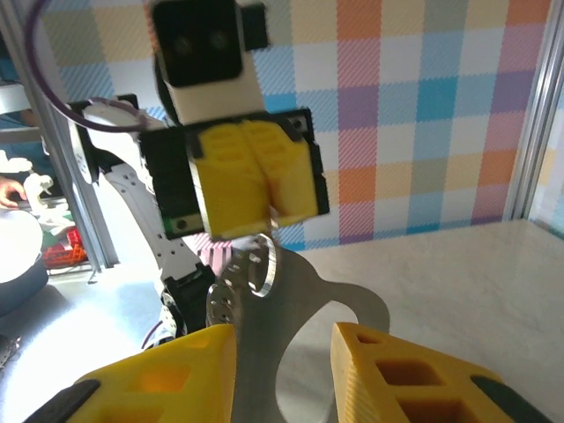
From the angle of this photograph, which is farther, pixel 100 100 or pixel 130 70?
pixel 130 70

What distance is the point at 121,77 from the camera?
0.639 metres

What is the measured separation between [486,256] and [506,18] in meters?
0.482

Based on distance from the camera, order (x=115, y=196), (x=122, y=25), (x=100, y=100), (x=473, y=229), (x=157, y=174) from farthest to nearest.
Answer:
1. (x=473, y=229)
2. (x=122, y=25)
3. (x=115, y=196)
4. (x=100, y=100)
5. (x=157, y=174)

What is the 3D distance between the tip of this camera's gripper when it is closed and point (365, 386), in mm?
35

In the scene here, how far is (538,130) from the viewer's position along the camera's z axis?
779 mm

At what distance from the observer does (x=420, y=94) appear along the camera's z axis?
0.730 metres

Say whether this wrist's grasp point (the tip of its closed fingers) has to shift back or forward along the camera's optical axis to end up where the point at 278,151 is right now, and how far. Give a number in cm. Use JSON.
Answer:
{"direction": "forward", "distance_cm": 5.1}

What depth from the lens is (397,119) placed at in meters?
0.747

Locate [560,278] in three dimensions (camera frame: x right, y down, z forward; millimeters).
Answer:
(520, 120, 630)

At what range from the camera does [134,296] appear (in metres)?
0.680

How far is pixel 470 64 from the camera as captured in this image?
0.718 metres

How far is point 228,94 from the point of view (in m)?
0.193

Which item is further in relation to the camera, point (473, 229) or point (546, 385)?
point (473, 229)

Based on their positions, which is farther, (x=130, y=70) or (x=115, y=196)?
(x=130, y=70)

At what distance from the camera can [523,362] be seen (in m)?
0.477

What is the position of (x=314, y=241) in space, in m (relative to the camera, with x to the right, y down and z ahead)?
(0.089, 0.071, 0.851)

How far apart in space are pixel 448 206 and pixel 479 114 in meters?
0.227

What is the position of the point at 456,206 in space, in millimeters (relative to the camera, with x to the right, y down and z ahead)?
(449, -15, 864)

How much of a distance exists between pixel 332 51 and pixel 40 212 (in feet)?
3.167

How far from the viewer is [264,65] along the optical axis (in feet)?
2.180

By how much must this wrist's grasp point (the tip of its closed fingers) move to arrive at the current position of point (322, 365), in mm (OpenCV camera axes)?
(64, 186, 408)

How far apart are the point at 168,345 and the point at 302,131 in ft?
0.514

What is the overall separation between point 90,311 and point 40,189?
0.648 metres

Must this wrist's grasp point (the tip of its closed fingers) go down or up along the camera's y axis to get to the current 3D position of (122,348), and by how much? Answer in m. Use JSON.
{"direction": "down", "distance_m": 0.186}

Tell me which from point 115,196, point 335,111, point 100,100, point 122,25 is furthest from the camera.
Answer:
point 335,111

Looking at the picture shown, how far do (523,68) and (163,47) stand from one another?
0.846m
